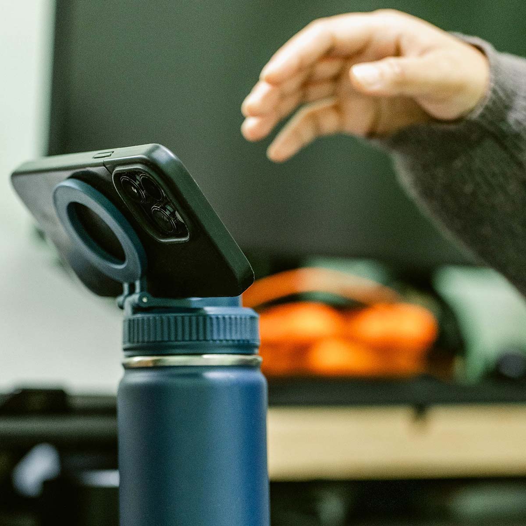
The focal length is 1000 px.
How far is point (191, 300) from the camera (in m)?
0.47
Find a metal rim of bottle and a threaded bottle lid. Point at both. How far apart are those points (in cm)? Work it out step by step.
Metal rim of bottle: at (192, 360), depth ≈ 46.2 cm
Threaded bottle lid: at (193, 331), depth ≈ 46.3 cm
Offset in the image plane ≈ 1.4 cm
Depth offset = 46.3 − 46.2 = 0.1 cm
Total distance = √(offset in the image plane² + depth offset²) = √(1.4² + 0.1²) = 1.4 cm
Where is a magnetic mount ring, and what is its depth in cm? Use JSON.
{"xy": [111, 219], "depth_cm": 46.5}
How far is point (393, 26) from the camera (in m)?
0.69
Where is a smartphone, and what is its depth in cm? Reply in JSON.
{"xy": [150, 215], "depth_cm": 45.7}
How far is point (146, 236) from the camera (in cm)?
46.6
